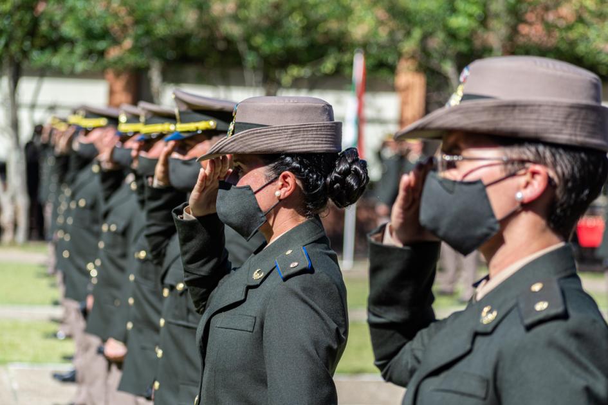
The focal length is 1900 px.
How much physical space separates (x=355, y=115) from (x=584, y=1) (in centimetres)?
438

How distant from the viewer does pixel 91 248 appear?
1552cm

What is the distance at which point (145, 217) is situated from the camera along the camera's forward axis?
998 cm

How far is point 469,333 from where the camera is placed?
438 cm

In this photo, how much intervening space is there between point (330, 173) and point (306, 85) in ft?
111

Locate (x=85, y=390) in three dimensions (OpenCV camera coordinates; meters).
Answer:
(-1.50, 1.29, 13.05)

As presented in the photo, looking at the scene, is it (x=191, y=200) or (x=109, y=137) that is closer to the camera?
(x=191, y=200)

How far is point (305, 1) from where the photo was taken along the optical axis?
3469 cm

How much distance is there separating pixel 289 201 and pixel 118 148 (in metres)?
7.41

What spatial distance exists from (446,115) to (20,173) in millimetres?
29777

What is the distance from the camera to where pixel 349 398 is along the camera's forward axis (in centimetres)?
1412

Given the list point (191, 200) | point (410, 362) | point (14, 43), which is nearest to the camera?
point (410, 362)

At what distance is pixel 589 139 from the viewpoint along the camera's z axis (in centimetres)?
435

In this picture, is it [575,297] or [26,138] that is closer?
[575,297]

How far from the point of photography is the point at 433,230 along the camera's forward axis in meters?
4.58

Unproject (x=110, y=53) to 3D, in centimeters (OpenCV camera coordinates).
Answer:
(-372, -287, 3644)

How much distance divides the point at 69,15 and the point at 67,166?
38.7 ft

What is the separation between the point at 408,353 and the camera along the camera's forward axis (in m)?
5.21

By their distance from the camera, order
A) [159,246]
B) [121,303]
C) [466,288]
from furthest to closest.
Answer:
[466,288]
[121,303]
[159,246]

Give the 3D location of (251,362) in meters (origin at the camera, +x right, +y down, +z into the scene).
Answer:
(-0.15, 0.48, 5.63)

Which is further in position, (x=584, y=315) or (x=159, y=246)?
(x=159, y=246)

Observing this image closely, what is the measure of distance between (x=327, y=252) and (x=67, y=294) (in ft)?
33.5

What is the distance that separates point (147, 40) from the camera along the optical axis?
35.5 meters
